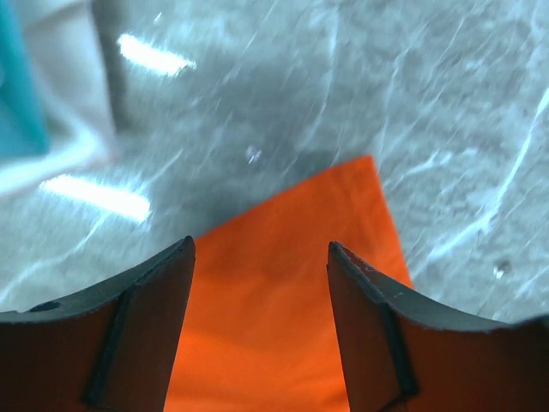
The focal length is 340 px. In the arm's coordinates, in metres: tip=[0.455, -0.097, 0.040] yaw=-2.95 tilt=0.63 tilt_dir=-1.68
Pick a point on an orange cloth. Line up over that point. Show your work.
Orange cloth: at (258, 351)
Going straight down, the gripper lands at: (251, 227)
Gap right in the picture ≈ 0.004 m
Gap up in the picture ≈ -0.080 m
Picture right, in the arm's axes = (cos(yaw), sin(yaw)) = (cos(-2.95), sin(-2.95)) = (-0.982, -0.190)
Picture up, in the arm's axes = (-sin(yaw), cos(yaw)) = (0.190, -0.982)
Move = gap right · picture right + gap up · picture up = 0.004 · (-0.982, -0.190) + (-0.080) · (0.190, -0.982) = (-0.019, 0.078) m
Target = tip + move = (0.455, -0.097) + (-0.019, 0.078) = (0.436, -0.019) m
Distance to move = √((-0.019)² + 0.078²) = 0.080 m
Lined up before the move (within 0.02 m)? 0.080 ≥ 0.02, so no
